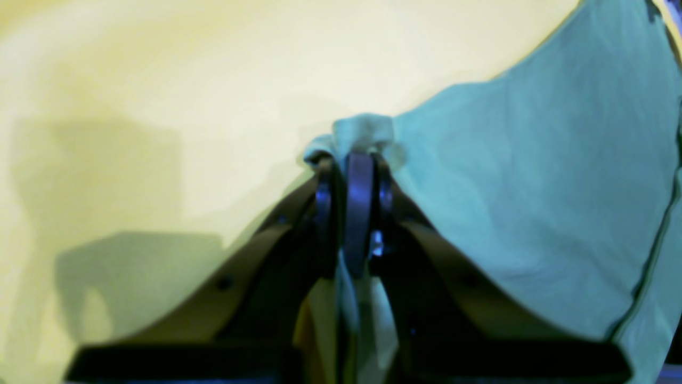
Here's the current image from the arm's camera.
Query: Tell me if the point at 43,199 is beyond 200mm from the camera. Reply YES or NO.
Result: NO
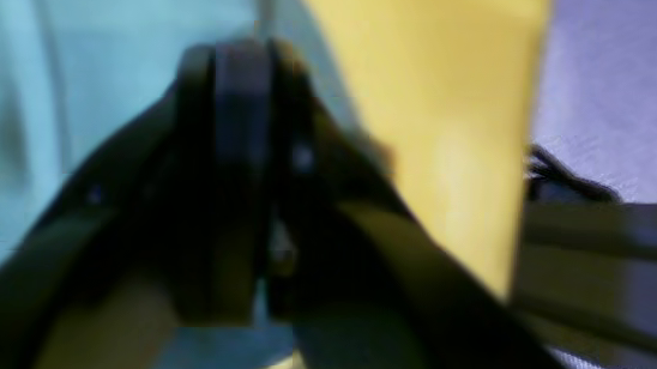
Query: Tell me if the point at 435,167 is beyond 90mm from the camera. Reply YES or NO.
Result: YES
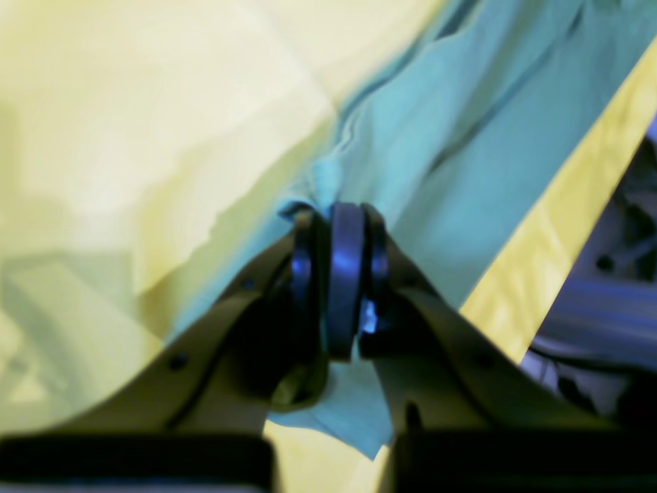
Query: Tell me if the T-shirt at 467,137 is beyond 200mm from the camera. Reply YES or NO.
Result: YES
